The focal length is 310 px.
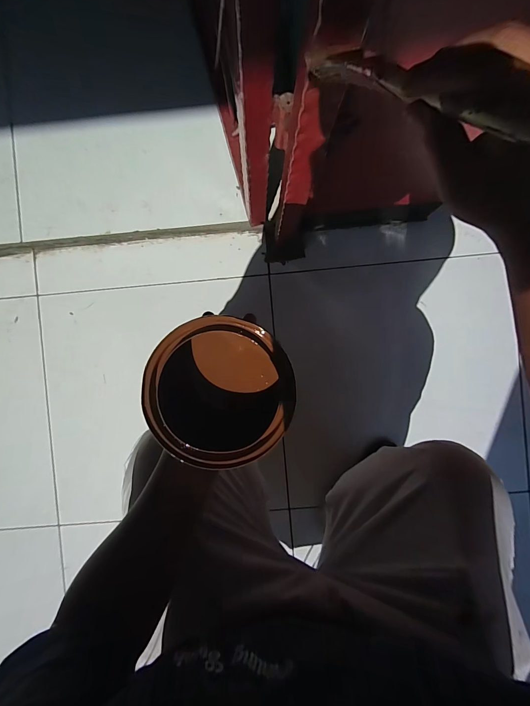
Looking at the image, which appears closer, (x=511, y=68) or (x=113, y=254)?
(x=511, y=68)

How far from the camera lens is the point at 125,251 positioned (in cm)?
78.0

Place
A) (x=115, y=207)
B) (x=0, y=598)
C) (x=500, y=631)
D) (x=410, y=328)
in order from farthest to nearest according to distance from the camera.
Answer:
(x=0, y=598) > (x=410, y=328) > (x=115, y=207) > (x=500, y=631)

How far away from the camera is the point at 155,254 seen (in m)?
0.79

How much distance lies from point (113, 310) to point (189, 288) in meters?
0.21

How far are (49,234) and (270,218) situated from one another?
534 millimetres

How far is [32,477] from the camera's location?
1.11m

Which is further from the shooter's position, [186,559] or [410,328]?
[410,328]

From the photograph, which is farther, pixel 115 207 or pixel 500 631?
pixel 115 207

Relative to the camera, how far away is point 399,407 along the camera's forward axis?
814mm

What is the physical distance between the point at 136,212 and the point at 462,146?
2.342ft

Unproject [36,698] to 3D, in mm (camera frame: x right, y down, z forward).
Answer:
(-175, 264, 239)

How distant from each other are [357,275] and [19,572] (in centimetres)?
152.1

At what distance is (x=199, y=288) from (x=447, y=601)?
0.72m

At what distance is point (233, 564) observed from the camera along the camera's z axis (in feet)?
1.26

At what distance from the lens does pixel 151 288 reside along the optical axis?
804 millimetres

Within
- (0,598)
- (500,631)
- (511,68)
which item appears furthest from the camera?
(0,598)

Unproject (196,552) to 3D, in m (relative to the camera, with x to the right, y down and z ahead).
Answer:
(-0.081, 0.234, 0.372)

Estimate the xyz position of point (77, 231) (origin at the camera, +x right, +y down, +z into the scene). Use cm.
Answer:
(-45.4, -29.5, 72.9)

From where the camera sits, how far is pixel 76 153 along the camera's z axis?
2.409 ft

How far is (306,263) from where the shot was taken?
0.80m

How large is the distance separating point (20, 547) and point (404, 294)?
1.54m

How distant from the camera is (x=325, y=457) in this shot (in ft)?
2.70
